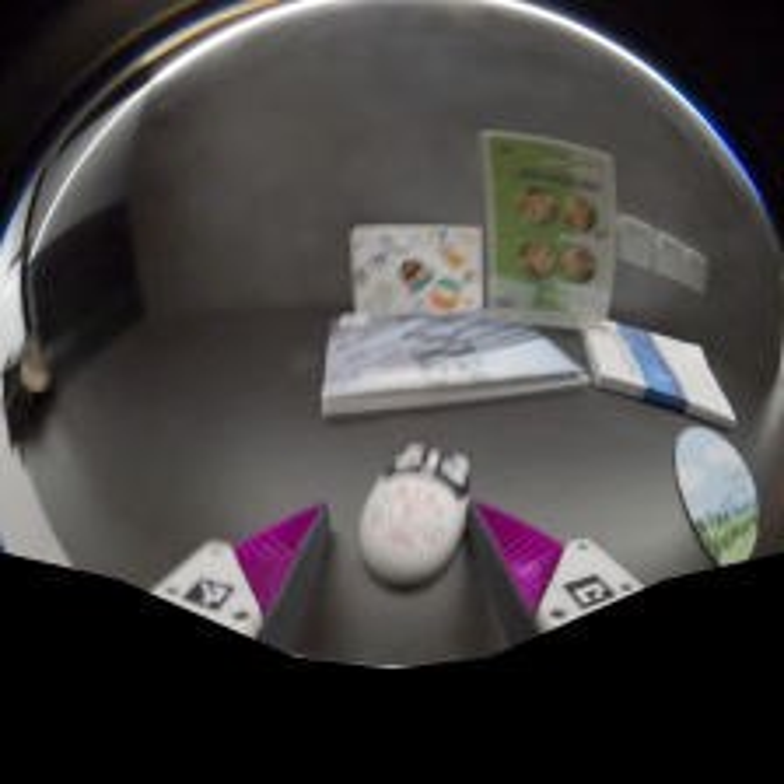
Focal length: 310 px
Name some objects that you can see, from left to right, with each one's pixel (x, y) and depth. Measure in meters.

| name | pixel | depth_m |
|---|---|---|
| white book | [372, 362] | 0.353 |
| white patterned card | [397, 267] | 0.467 |
| white computer mouse | [414, 516] | 0.163 |

